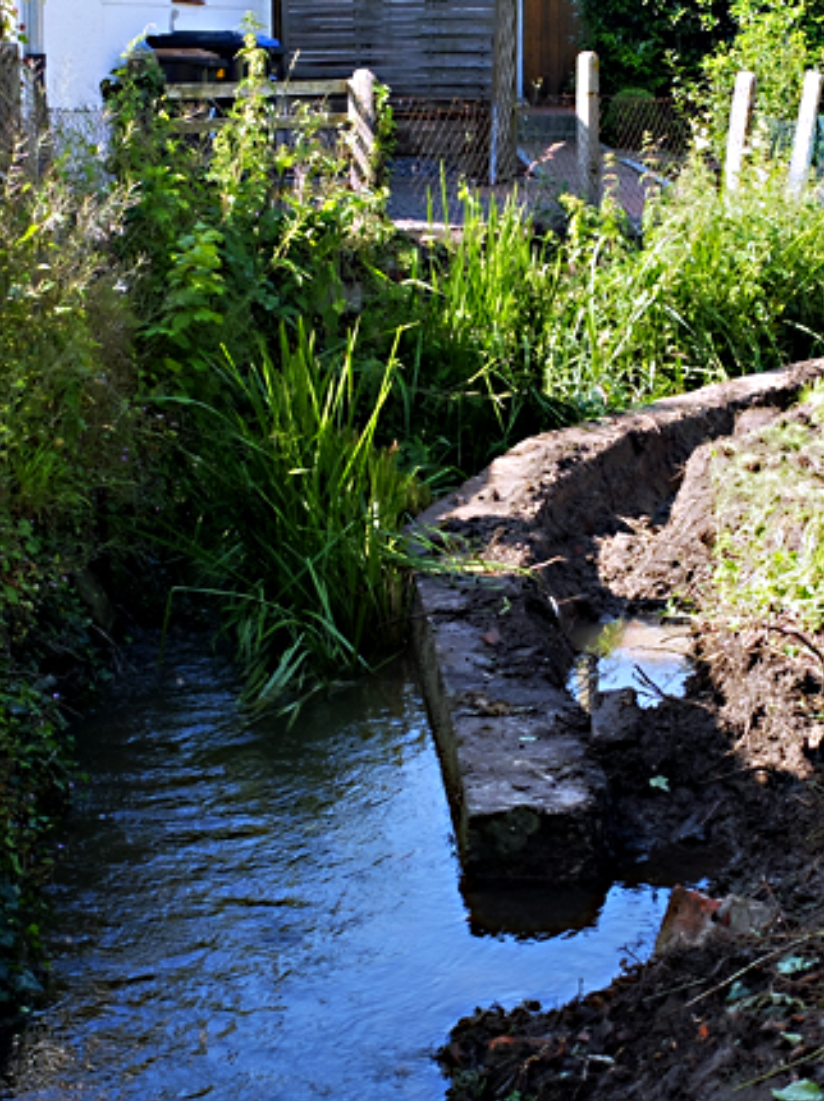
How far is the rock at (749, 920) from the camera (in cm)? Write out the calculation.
Edges: (714, 915), (776, 915)
True size ≈ 15.3 cm
Size in the image = 776 − 714 = 62 px
Focal length ≈ 1700 px
Depth = focal length × true size ÷ size in the image = 1700 × 15.3 ÷ 62 = 419.5 cm
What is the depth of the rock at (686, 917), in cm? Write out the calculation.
Edges: (686, 886), (664, 956)
True size ≈ 18.6 cm
Size in the image = √((686 − 664)² + (956 − 886)²) = 73 px
Depth = focal length × true size ÷ size in the image = 1700 × 18.6 ÷ 73 = 433.2 cm
